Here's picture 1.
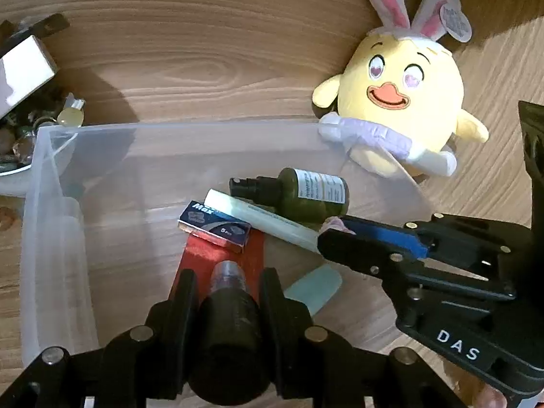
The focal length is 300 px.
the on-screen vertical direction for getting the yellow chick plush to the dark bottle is down
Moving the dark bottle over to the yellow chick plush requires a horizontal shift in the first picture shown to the right.
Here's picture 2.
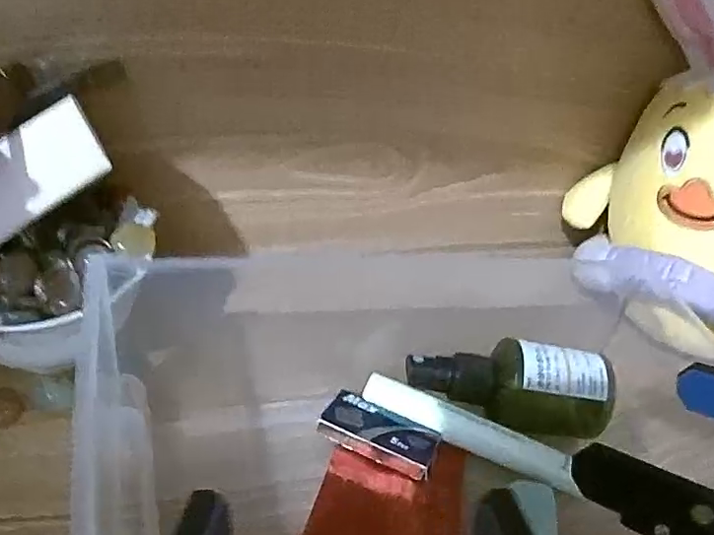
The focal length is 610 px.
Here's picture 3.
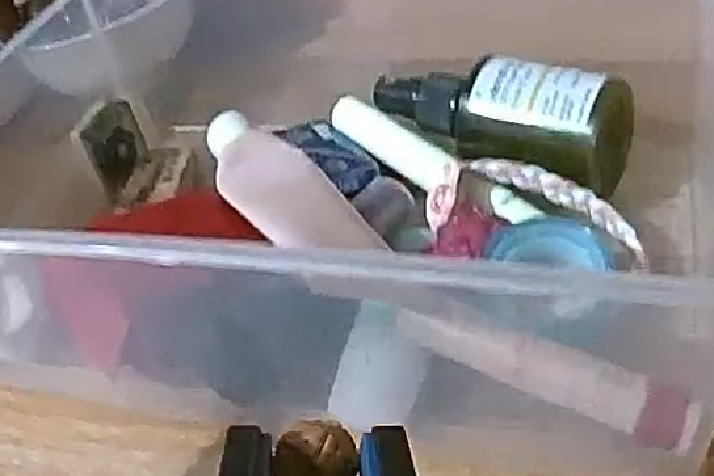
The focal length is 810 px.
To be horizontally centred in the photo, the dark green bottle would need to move left.
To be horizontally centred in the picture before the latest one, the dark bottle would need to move left.
